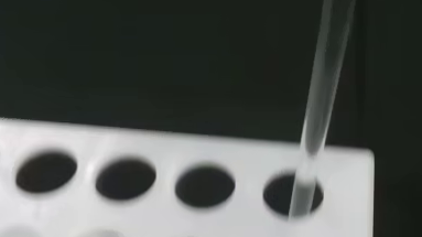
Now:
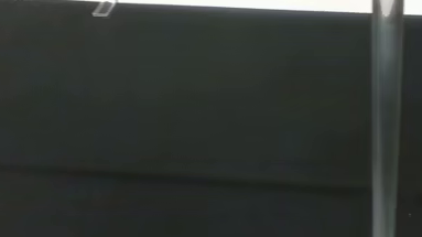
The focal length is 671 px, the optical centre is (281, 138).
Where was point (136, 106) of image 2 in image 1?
out of view
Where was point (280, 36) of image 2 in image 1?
out of view
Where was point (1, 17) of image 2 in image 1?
out of view
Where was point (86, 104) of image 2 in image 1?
out of view
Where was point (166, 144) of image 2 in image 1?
out of view
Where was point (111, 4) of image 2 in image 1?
out of view
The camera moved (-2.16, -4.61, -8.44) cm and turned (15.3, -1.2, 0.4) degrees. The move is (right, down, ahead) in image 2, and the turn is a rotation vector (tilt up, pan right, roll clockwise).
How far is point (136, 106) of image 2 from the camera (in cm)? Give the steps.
Match in image 1: out of view, so can't triangulate
Estimated depth ≈ 67.0 cm
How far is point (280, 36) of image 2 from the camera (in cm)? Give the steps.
Match in image 1: out of view, so can't triangulate
Estimated depth ≈ 79.2 cm
